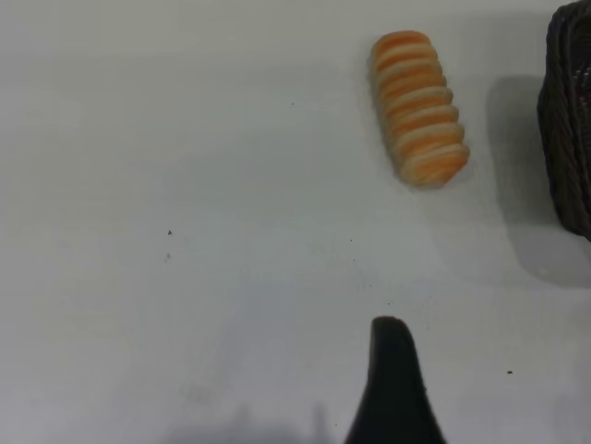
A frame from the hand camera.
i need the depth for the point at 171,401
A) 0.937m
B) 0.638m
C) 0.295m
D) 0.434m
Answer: D) 0.434m
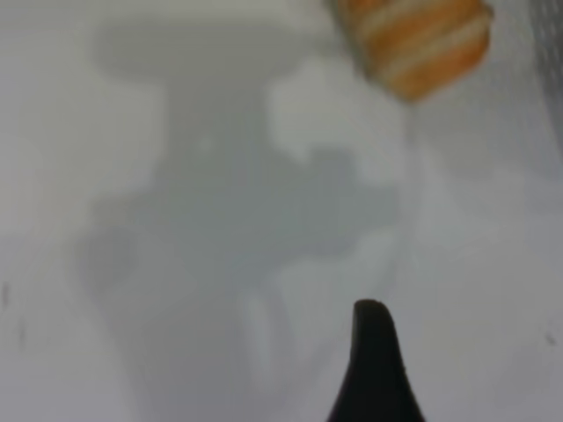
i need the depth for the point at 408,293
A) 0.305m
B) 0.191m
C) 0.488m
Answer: A) 0.305m
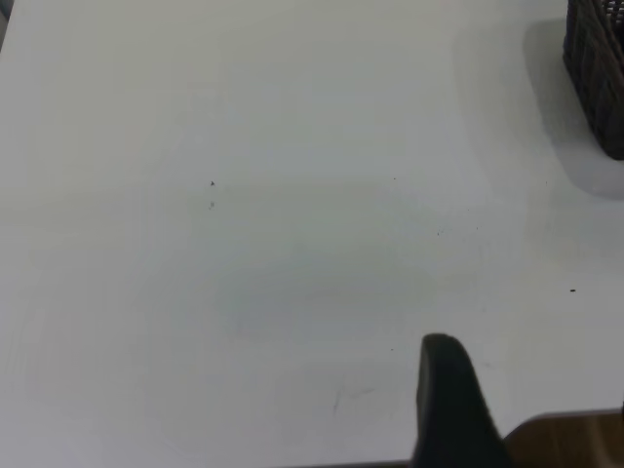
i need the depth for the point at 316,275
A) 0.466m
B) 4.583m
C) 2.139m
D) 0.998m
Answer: A) 0.466m
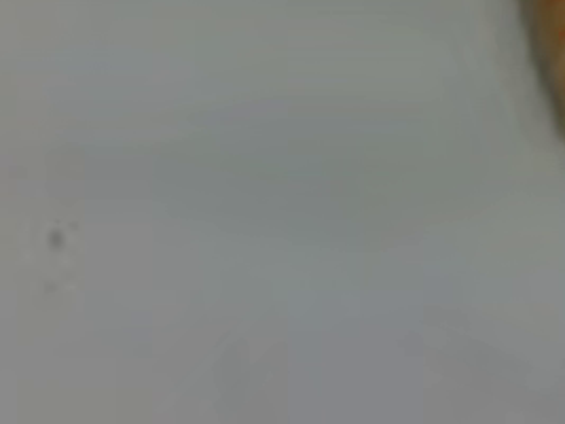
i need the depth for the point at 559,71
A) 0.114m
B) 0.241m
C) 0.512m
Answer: C) 0.512m
